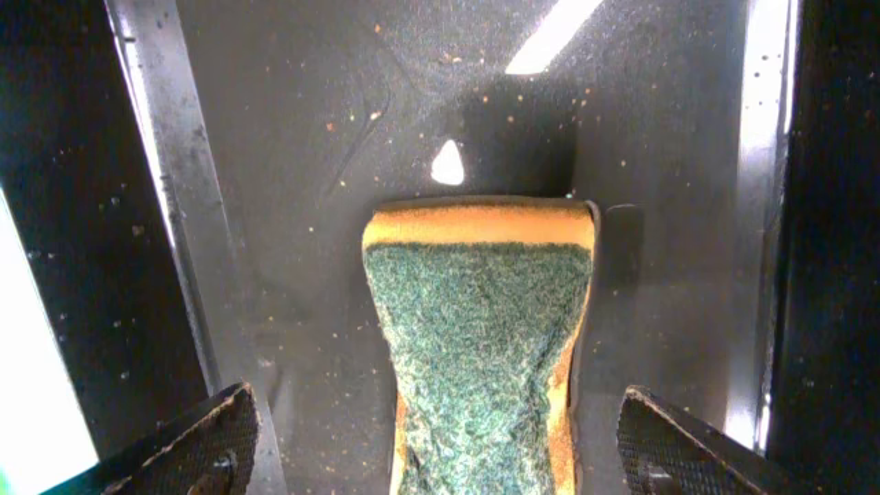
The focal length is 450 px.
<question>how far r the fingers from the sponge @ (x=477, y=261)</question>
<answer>approximately 1.3 inches</answer>
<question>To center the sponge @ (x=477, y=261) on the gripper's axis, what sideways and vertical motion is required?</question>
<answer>right by 0.4 inches and up by 1.1 inches</answer>
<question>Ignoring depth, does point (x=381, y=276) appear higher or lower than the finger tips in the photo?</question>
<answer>higher</answer>
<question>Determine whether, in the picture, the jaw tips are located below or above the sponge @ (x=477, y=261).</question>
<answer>below</answer>
